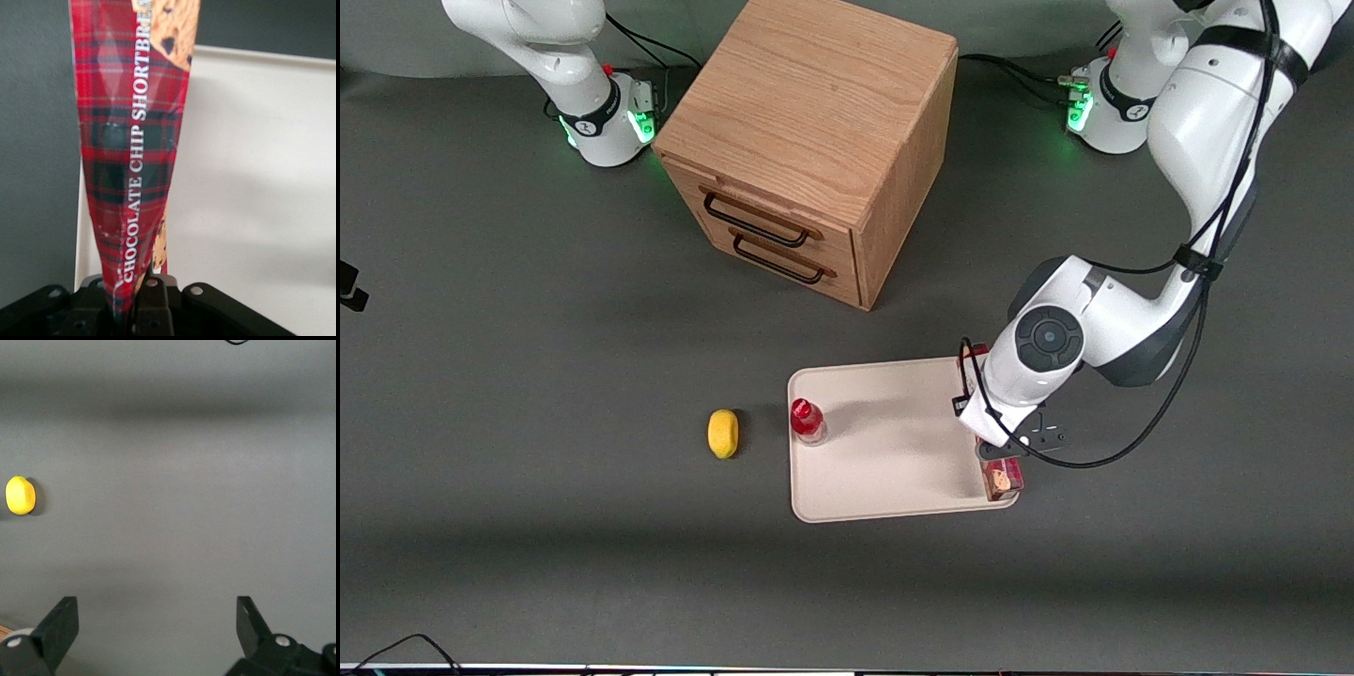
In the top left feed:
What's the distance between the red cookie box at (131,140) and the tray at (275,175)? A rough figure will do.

Approx. 20 centimetres

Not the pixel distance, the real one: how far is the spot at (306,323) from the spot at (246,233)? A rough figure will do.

Approx. 11 centimetres

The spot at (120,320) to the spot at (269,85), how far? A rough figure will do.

Approx. 21 centimetres

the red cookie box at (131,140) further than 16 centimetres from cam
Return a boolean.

False

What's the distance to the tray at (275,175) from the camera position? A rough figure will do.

Approx. 24 centimetres

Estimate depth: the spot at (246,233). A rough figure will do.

Approx. 25 centimetres

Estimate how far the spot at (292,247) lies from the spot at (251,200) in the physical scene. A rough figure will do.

Approx. 6 centimetres

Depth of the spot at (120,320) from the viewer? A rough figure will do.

Approx. 9 centimetres

